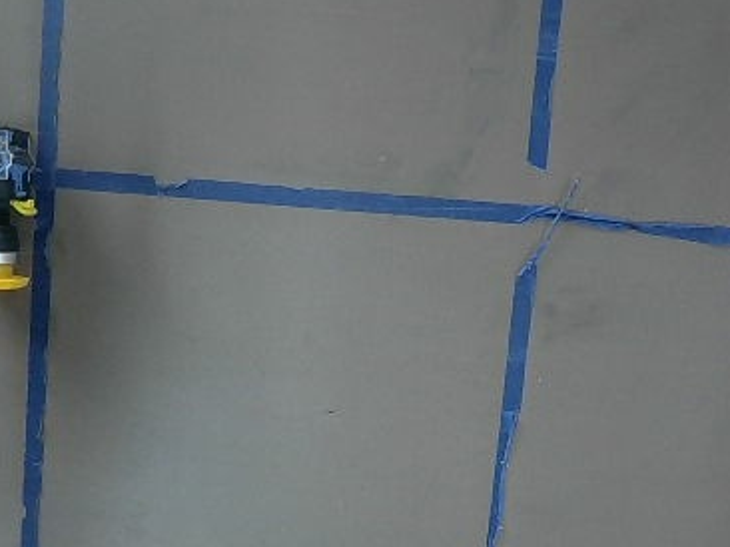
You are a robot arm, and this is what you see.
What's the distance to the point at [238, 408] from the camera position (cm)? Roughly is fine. 47 centimetres
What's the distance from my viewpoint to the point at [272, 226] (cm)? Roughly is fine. 46 centimetres
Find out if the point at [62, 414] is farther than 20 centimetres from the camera yes
